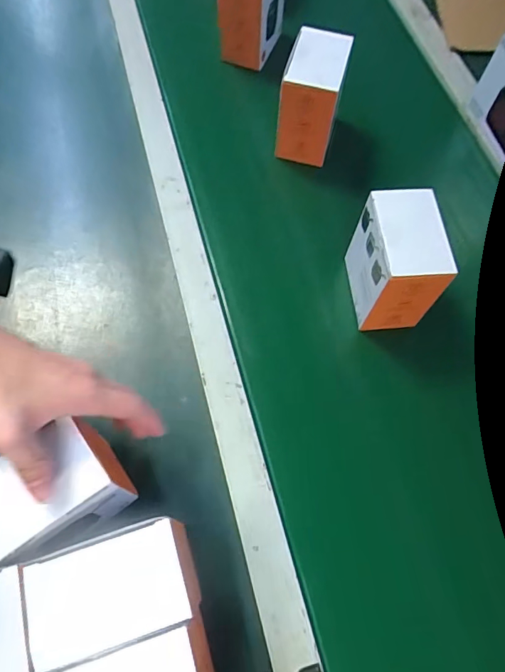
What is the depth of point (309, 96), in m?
0.530
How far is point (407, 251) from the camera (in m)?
0.438
